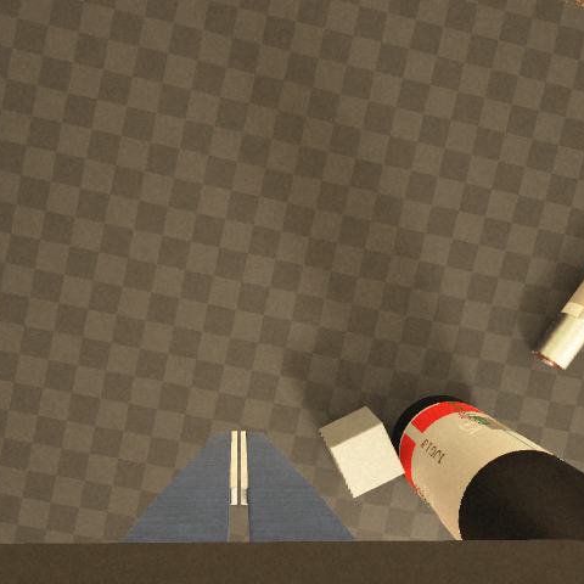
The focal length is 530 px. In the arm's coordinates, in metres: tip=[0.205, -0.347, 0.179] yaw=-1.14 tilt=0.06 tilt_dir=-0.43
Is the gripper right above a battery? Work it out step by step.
Battery: pixel (582, 314)
Going straight down, the gripper lands at: (225, 335)
Error right in the picture ≈ 0.217 m
Error up in the picture ≈ 0.013 m
Picture right, in the arm's axes = (cos(yaw), sin(yaw)) = (cos(-1.14), sin(-1.14)) = (0.418, -0.909)
Picture up, in the arm's axes = (-sin(yaw), cos(yaw)) = (0.909, 0.418)
Move = error right × picture right + error up × picture up = 0.217 × (0.418, -0.909) + 0.013 × (0.909, 0.418) = (0.103, -0.192) m
Target = tip + move = (0.205, -0.347) + (0.103, -0.192) = (0.308, -0.539) m
Length of the move = √(0.103² + (-0.192)²) = 0.218 m
Lined up (within 0.02 m)? 0.218 ≥ 0.02, so no
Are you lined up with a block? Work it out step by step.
Block: pixel (361, 450)
Going straight down, the gripper lands at: (225, 335)
Error right in the picture ≈ 0.079 m
Error up in the picture ≈ -0.064 m
Picture right, in the arm's axes = (cos(yaw), sin(yaw)) = (cos(-1.14), sin(-1.14)) = (0.418, -0.909)
Picture up, in the arm's axes = (-sin(yaw), cos(yaw)) = (0.909, 0.418)
Move = error right × picture right + error up × picture up = 0.079 × (0.418, -0.909) + (-0.064) × (0.909, 0.418) = (-0.025, -0.099) m
Target = tip + move = (0.205, -0.347) + (-0.025, -0.099) = (0.180, -0.446) m
Length of the move = √((-0.025)² + (-0.099)²) = 0.102 m
Lined up (within 0.02 m)? 0.102 ≥ 0.02, so no
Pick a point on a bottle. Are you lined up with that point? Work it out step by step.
Bottle: pixel (498, 479)
Going straight down, the gripper lands at: (225, 335)
Error right in the picture ≈ 0.117 m
Error up in the picture ≈ -0.048 m
Picture right, in the arm's axes = (cos(yaw), sin(yaw)) = (cos(-1.14), sin(-1.14)) = (0.418, -0.909)
Picture up, in the arm's axes = (-sin(yaw), cos(yaw)) = (0.909, 0.418)
Move = error right × picture right + error up × picture up = 0.117 × (0.418, -0.909) + (-0.048) × (0.909, 0.418) = (0.005, -0.126) m
Target = tip + move = (0.205, -0.347) + (0.005, -0.126) = (0.210, -0.473) m
Length of the move = √(0.005² + (-0.126)²) = 0.126 m
Lined up (within 0.02 m)? 0.126 ≥ 0.02, so no
